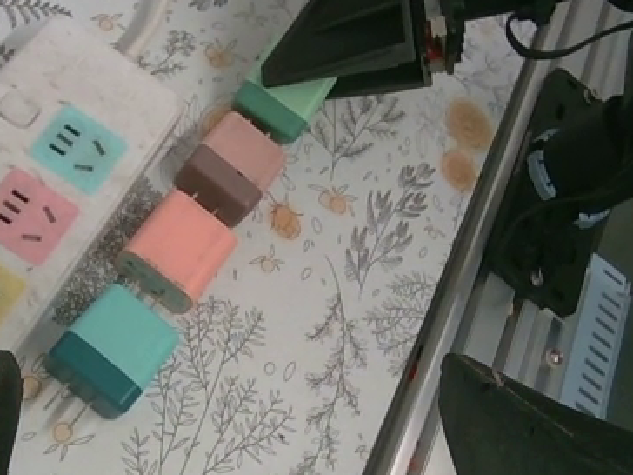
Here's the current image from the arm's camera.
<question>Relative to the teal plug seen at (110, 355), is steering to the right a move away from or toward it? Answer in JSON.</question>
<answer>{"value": "away from"}</answer>
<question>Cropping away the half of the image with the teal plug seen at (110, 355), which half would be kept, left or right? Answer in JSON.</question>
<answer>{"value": "right"}</answer>
